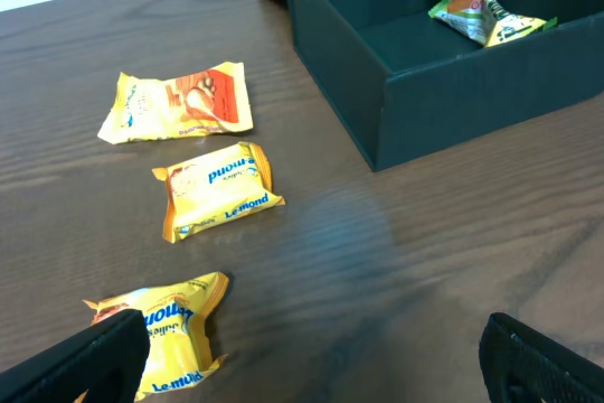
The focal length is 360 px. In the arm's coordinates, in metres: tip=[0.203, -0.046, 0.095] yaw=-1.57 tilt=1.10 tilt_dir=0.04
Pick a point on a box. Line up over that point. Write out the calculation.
Box: at (424, 90)
Going straight down, the gripper lands at: (325, 398)
Gap right in the image ≈ 0.064 m
Gap up in the image ≈ 0.150 m
Image right, in the arm's axes = (cos(yaw), sin(yaw)) = (cos(-1.57), sin(-1.57)) = (0.001, -1.000)
Image up, in the arm's axes = (-sin(yaw), cos(yaw)) = (1.000, 0.001)
Move = gap right × image right + gap up × image up = 0.064 × (0.001, -1.000) + 0.150 × (1.000, 0.001) = (0.150, -0.064) m
Target = tip + move = (0.203, -0.046) + (0.150, -0.064) = (0.353, -0.110) m
Distance to move = √(0.150² + (-0.064)²) = 0.163 m
Lined up before the move (within 0.02 m)? 0.163 ≥ 0.02, so no
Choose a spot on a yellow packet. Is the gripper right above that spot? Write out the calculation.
Yellow packet: at (176, 306)
Going straight down, the gripper lands at: (325, 398)
Gap right in the image ≈ -0.075 m
Gap up in the image ≈ 0.039 m
Image right, in the arm's axes = (cos(yaw), sin(yaw)) = (cos(-1.57), sin(-1.57)) = (0.001, -1.000)
Image up, in the arm's axes = (-sin(yaw), cos(yaw)) = (1.000, 0.001)
Move = gap right × image right + gap up × image up = -0.075 × (0.001, -1.000) + 0.039 × (1.000, 0.001) = (0.039, 0.075) m
Target = tip + move = (0.203, -0.046) + (0.039, 0.075) = (0.242, 0.029) m
Distance to move = √(0.039² + 0.075²) = 0.085 m
Lined up (within 0.02 m)? 0.085 ≥ 0.02, so no
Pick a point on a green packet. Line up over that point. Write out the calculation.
Green packet: at (477, 17)
Going straight down, the gripper lands at: (325, 398)
Gap right in the image ≈ 0.146 m
Gap up in the image ≈ 0.304 m
Image right, in the arm's axes = (cos(yaw), sin(yaw)) = (cos(-1.57), sin(-1.57)) = (0.001, -1.000)
Image up, in the arm's axes = (-sin(yaw), cos(yaw)) = (1.000, 0.001)
Move = gap right × image right + gap up × image up = 0.146 × (0.001, -1.000) + 0.304 × (1.000, 0.001) = (0.304, -0.146) m
Target = tip + move = (0.203, -0.046) + (0.304, -0.146) = (0.507, -0.192) m
Distance to move = √(0.304² + (-0.146)²) = 0.337 m
Lined up before the move (within 0.02 m)? 0.337 ≥ 0.02, so no
